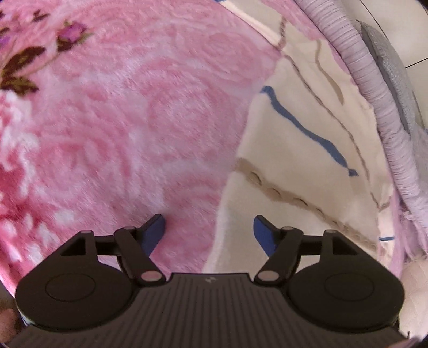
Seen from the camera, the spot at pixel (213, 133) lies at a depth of 20.7 centimeters.
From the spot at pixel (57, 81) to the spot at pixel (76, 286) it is 17.4 centimeters.
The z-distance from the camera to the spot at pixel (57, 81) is 12.9 centimeters.
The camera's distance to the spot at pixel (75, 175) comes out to 13.4 centimeters.
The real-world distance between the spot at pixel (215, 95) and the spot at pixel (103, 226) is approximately 17.8 centimeters.
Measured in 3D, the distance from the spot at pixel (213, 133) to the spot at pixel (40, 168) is 17.0 centimeters.
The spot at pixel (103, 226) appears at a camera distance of 14.0 centimeters.
